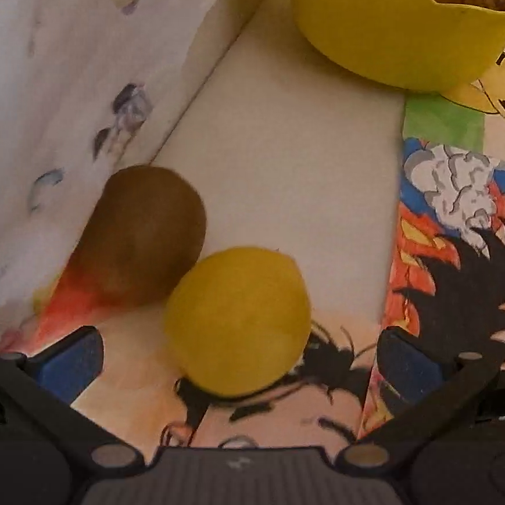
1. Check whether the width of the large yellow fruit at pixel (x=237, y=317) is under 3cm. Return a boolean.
False
